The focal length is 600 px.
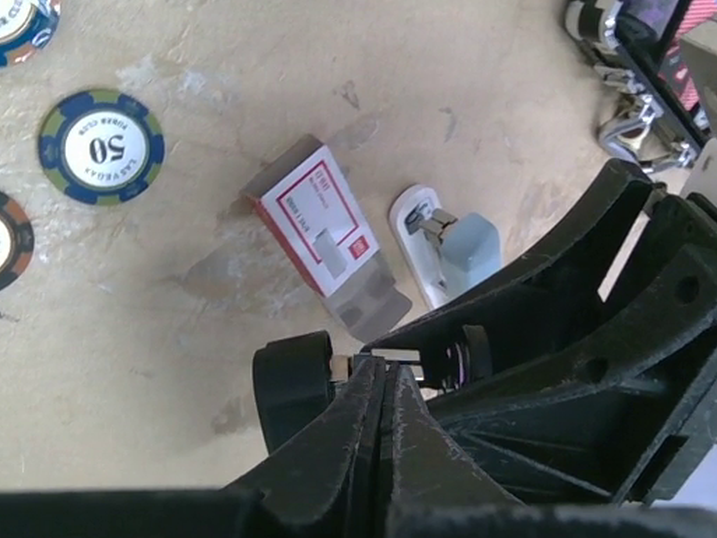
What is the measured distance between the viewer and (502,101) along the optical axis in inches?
13.22

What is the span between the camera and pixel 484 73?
1.040ft

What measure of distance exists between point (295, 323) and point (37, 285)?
12.0cm

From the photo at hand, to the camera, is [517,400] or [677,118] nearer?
[517,400]

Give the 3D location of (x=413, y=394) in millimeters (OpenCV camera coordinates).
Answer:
(11, 25, 118)

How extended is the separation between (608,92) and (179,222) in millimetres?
311

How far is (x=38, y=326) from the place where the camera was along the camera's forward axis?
22.6cm

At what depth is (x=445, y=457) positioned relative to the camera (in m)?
0.086

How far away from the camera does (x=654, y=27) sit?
1.039 ft

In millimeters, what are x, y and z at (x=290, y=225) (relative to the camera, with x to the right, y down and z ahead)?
(-28, -18, 259)

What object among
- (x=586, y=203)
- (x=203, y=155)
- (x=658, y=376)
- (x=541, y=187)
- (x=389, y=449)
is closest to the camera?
(x=389, y=449)

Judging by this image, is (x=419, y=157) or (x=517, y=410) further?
(x=419, y=157)

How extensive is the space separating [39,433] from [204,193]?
0.369ft

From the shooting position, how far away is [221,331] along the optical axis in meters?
0.278

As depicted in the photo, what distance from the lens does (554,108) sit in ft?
1.216

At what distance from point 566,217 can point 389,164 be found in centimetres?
11.4

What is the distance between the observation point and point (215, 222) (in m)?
0.253

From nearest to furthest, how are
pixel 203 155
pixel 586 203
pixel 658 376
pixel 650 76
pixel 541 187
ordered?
pixel 658 376 → pixel 586 203 → pixel 203 155 → pixel 650 76 → pixel 541 187

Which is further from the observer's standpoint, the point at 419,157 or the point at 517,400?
the point at 419,157

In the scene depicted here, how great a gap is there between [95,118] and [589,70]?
303 millimetres

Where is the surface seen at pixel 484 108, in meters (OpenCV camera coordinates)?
(0.070, -0.089, 0.329)

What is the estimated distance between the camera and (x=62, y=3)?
0.618ft

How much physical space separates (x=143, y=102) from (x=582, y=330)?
0.571 ft
